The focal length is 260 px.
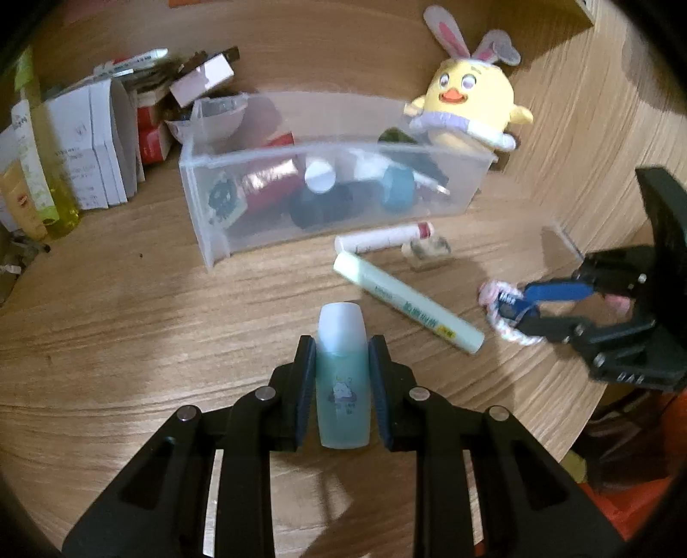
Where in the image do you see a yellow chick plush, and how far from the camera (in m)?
(468, 107), 0.288 m

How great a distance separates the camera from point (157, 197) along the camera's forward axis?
8.09 inches

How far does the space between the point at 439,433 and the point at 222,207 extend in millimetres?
150

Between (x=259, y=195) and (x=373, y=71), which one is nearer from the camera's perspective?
(x=259, y=195)

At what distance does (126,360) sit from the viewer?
4.37 inches

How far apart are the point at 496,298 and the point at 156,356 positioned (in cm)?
23.1

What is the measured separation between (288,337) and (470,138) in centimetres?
25.3

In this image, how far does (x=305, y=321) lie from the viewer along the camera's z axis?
0.152 m

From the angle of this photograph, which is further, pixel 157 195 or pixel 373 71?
pixel 373 71

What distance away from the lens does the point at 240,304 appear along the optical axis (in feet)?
0.497

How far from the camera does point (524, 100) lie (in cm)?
28.8

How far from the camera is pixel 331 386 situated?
10.9 cm

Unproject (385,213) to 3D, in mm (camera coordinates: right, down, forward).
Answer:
(35, -53, 211)

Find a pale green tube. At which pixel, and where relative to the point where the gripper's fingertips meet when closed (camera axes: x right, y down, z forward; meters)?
(408, 301), offset (0.040, -0.021, 0.026)

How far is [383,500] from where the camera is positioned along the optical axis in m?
0.092

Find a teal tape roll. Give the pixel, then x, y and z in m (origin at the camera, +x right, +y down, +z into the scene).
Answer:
(399, 189), at (0.044, -0.068, 0.194)

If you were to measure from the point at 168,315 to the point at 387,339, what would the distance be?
136 mm

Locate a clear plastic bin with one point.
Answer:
(202, 206)

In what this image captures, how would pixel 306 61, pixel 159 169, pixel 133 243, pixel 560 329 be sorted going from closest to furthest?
pixel 560 329, pixel 133 243, pixel 159 169, pixel 306 61

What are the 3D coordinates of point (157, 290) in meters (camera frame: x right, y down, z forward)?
(-0.125, 0.009, 0.145)

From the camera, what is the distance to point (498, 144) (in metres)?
0.285

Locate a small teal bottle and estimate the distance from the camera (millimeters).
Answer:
(344, 386), 108 millimeters
